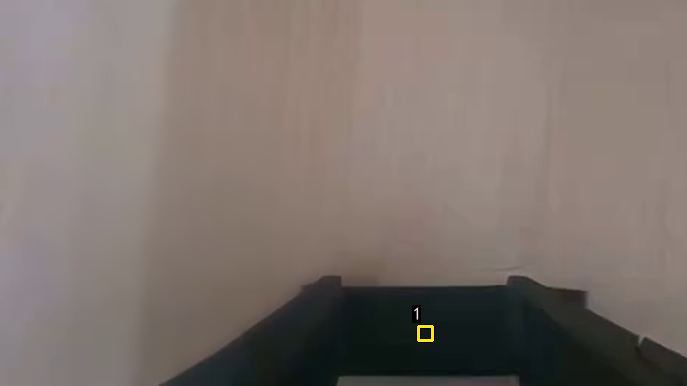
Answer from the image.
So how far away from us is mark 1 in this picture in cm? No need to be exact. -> roughly 11 centimetres
